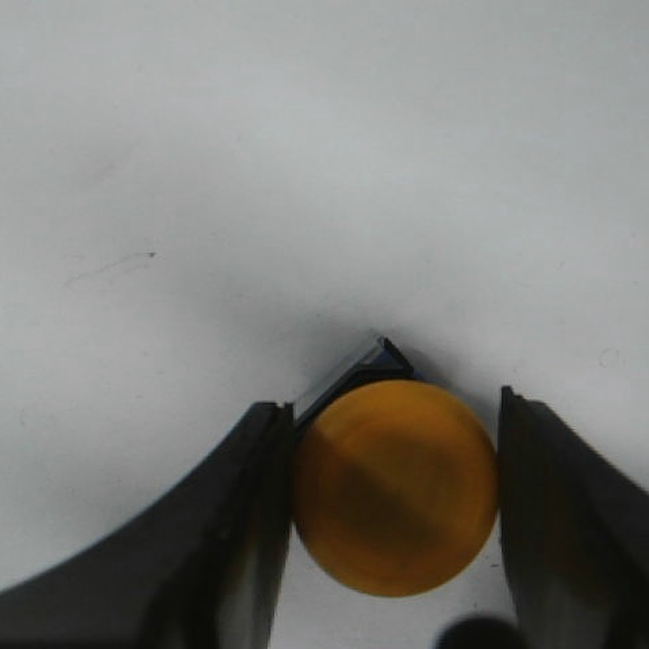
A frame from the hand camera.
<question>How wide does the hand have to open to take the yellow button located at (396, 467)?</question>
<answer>3.6 centimetres</answer>
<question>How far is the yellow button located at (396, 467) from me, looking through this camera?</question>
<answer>11.6 centimetres</answer>
